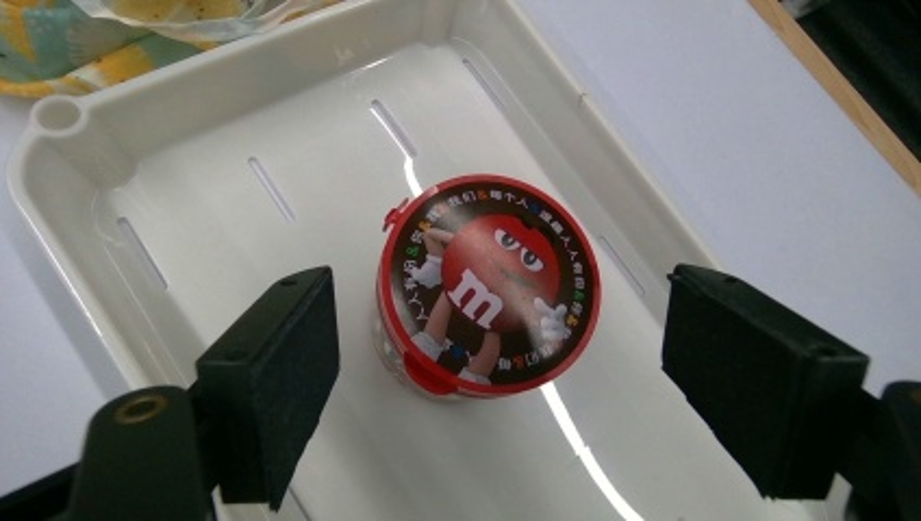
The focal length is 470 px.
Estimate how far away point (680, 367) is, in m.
0.093
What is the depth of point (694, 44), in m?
0.296
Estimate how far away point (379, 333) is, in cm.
16.8
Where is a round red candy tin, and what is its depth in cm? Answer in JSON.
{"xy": [489, 291], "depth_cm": 12.9}
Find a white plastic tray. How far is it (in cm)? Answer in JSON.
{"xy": [211, 179], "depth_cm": 20.0}
